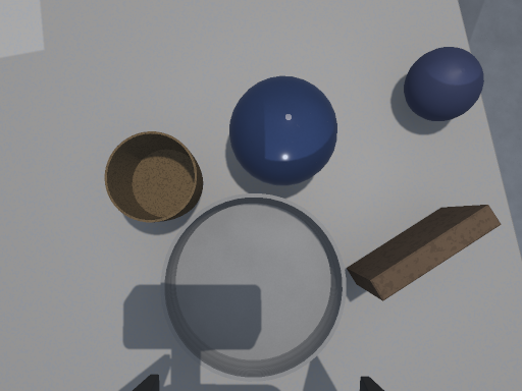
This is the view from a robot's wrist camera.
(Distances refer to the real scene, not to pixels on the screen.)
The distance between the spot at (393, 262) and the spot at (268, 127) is 9 cm.
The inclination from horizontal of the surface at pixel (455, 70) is 10°.
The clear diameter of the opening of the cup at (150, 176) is 4 cm.
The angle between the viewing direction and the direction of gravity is 4°.
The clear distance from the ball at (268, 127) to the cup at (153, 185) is 2 cm.
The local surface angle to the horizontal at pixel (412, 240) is 90°.
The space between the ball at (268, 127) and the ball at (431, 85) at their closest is 5 cm.
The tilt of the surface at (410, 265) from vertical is 89°.
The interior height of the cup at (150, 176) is 3 cm.
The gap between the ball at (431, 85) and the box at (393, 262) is 5 cm.
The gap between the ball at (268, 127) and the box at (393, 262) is 6 cm.
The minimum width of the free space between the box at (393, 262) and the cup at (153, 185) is 9 cm.
